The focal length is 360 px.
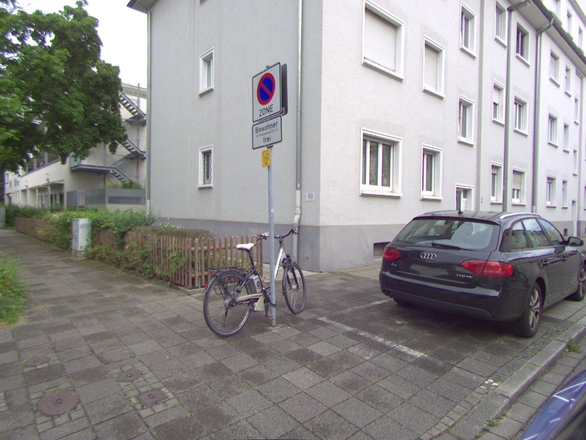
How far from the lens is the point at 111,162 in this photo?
96.9 feet

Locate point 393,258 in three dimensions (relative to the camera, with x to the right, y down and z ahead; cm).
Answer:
(132, 49, 488)

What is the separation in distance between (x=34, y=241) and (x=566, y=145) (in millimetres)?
27007

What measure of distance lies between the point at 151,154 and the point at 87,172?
1672 cm

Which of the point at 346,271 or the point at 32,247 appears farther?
the point at 32,247

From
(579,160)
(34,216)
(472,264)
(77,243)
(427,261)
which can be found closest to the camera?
(472,264)

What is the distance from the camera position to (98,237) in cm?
947

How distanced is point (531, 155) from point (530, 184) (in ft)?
4.24

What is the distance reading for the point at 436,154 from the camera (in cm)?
1224

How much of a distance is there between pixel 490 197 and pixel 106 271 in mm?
13464

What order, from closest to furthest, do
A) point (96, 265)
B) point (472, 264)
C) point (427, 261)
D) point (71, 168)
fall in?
point (472, 264) → point (427, 261) → point (96, 265) → point (71, 168)

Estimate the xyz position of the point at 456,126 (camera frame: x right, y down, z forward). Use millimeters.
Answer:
(5404, -2967, 12323)

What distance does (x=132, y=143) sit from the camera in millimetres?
30667

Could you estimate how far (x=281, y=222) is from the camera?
8.98m

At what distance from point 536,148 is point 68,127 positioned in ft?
72.3

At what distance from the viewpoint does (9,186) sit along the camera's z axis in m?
54.4

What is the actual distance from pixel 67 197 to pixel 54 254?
1950 cm

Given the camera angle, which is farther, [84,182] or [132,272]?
[84,182]

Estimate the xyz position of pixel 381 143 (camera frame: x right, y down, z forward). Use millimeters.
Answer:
(2352, -1974, 9842)

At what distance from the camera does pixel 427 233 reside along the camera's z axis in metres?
5.75

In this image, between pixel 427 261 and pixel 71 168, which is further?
pixel 71 168

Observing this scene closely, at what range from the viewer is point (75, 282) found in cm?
672

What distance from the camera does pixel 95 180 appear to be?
94.1 feet
